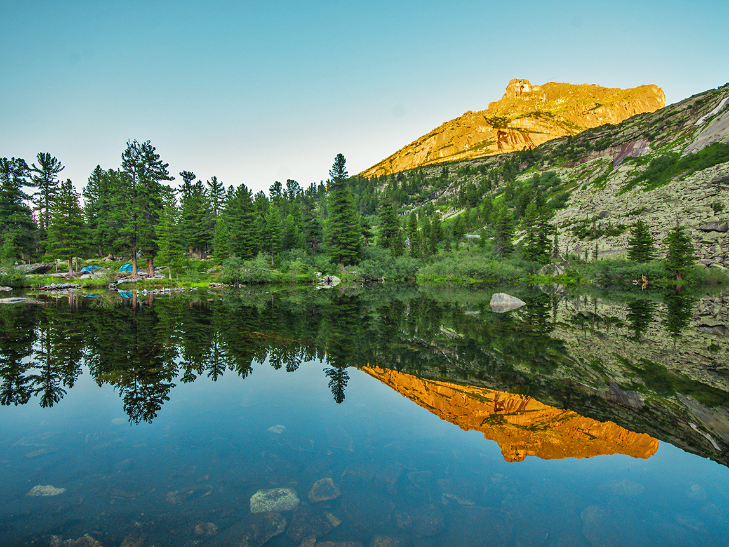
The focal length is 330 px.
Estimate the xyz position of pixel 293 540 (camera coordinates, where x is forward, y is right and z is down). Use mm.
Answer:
(3617, -763, 2889)

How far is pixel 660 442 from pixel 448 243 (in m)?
72.9

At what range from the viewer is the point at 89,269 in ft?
178

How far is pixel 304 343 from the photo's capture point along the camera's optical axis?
1310 cm

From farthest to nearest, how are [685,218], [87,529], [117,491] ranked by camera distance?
[685,218]
[117,491]
[87,529]

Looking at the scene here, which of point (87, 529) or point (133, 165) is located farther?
point (133, 165)

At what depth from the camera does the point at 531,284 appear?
5129cm

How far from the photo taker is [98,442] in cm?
570

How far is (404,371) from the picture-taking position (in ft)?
31.6

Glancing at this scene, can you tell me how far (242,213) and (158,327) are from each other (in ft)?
162

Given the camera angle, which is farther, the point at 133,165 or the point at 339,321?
the point at 133,165

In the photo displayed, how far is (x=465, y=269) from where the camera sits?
56415 millimetres

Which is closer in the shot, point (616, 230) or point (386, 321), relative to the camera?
point (386, 321)

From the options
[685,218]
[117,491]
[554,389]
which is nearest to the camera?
[117,491]

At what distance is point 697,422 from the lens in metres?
6.25

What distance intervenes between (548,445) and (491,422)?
42.3 inches

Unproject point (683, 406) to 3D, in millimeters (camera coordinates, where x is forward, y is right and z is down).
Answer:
(6877, 6690, 2780)

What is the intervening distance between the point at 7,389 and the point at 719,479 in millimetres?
13871

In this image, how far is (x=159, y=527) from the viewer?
3760 mm

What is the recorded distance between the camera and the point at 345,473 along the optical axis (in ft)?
16.0

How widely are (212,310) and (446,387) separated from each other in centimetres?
1827

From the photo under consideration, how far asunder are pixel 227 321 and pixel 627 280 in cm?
5454

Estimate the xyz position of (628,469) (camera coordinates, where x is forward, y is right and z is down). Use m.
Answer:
(5.00, 4.01, 2.97)
